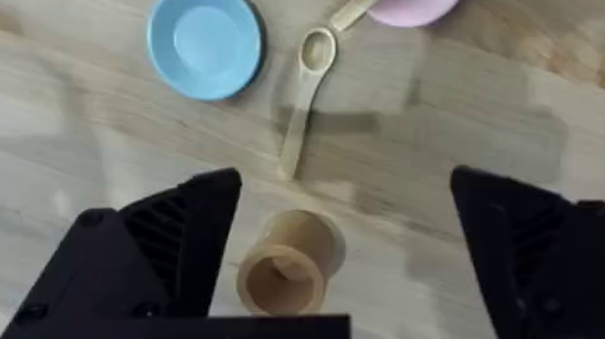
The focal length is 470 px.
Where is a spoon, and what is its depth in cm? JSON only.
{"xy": [319, 46], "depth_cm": 31.5}
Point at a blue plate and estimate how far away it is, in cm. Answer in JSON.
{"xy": [203, 24], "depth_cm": 31.6}
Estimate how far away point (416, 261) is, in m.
0.347
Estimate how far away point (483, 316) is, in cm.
35.2
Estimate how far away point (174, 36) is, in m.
0.320
